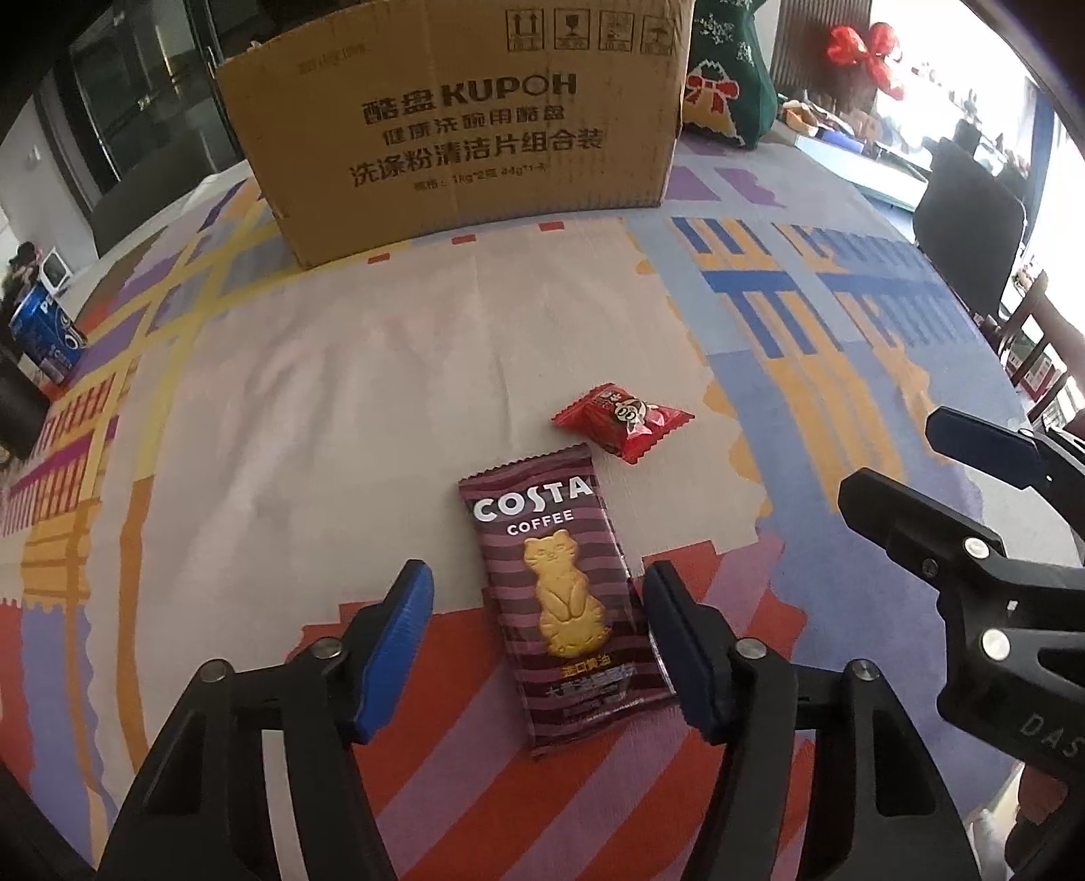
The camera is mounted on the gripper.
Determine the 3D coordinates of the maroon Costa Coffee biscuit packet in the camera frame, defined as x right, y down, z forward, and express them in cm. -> (0.8, 4.4, 11.3)
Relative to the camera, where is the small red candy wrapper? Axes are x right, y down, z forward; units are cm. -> (2.7, -1.2, 12.9)
